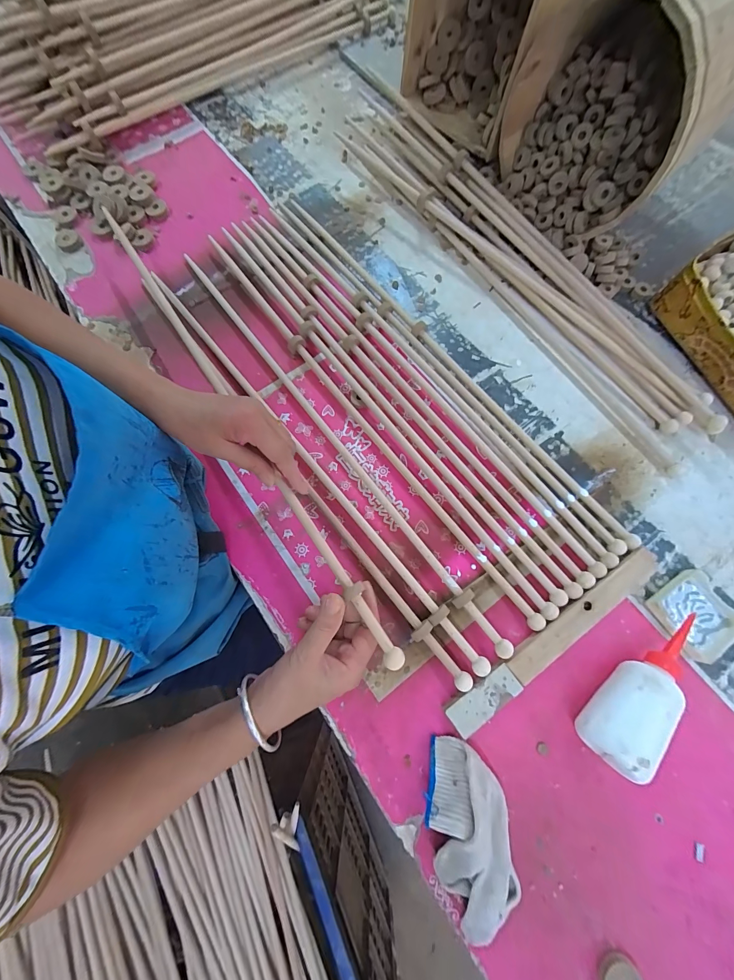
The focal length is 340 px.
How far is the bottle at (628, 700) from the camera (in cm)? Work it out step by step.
Opposite edges: (695, 614), (592, 751)
Real span ≈ 17.4 cm
Span in the image = √((695 - 592)² + (751 - 614)²) = 171 px
Depth = focal length · real span / span in the image = 340 · 17.4 / 171 = 34.6 cm
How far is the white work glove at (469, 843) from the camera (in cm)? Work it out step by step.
Opposite edges: (452, 735), (486, 946)
Real span ≈ 20.2 cm
Span in the image = √((486 - 452)² + (946 - 735)²) = 214 px
Depth = focal length · real span / span in the image = 340 · 20.2 / 214 = 32.1 cm
